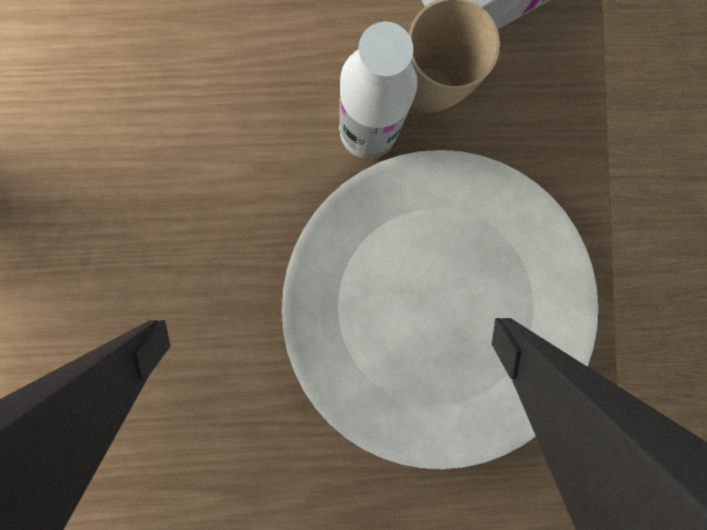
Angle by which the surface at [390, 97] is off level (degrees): 66
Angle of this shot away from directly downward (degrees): 2
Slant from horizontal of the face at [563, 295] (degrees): 24
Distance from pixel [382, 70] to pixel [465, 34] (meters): 0.132
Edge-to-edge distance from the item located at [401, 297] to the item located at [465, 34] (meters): 0.032
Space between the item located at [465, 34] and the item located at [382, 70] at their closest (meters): 0.007
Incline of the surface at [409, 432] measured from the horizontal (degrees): 24
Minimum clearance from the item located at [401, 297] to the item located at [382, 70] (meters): 0.009
